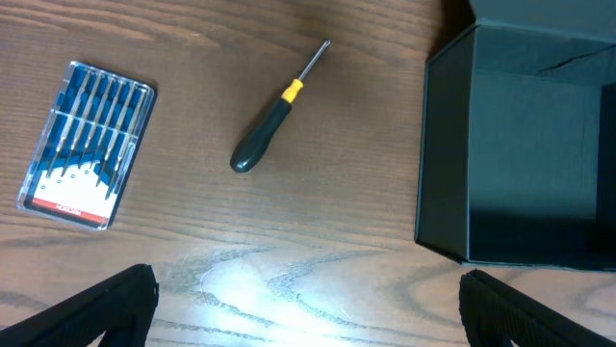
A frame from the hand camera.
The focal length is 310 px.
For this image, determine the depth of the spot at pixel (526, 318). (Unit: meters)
0.068
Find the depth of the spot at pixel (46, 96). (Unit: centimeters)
27.1
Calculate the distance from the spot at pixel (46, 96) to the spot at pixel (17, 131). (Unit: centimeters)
3.8
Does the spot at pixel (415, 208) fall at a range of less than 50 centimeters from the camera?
Yes
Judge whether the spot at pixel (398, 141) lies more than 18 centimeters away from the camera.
Yes
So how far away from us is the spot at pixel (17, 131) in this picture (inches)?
10.5
